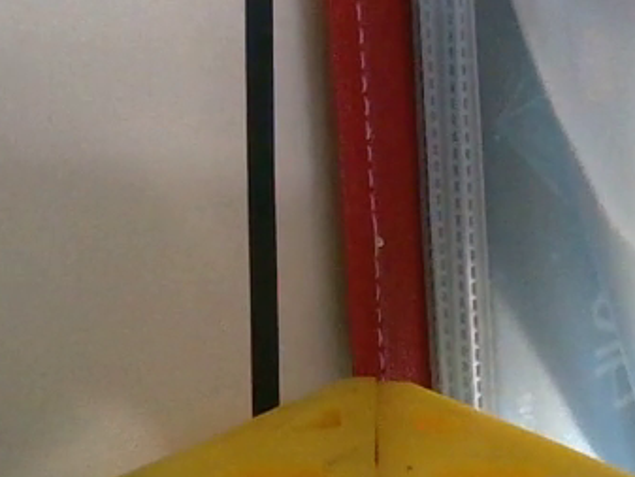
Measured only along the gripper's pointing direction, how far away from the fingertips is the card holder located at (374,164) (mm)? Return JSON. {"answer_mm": 18}
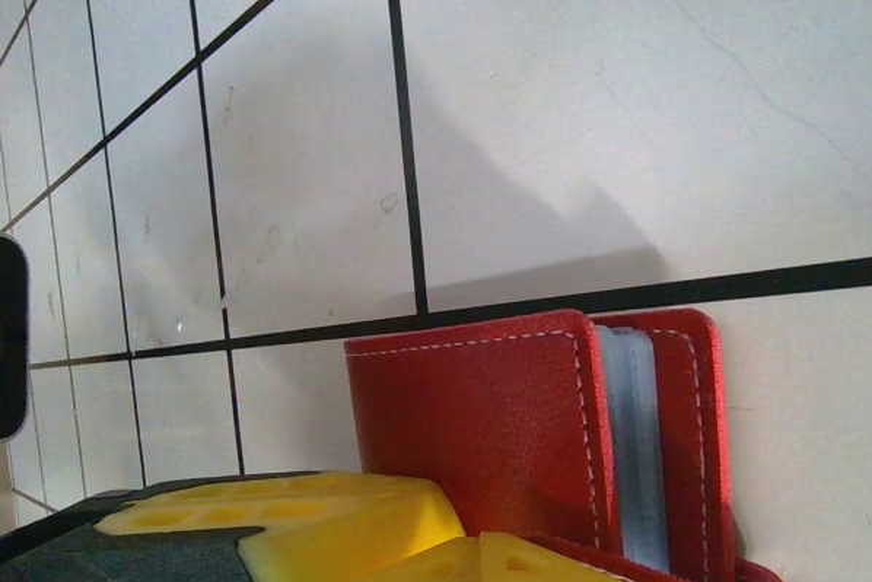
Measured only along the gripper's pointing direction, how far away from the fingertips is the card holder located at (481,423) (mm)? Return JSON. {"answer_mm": 17}
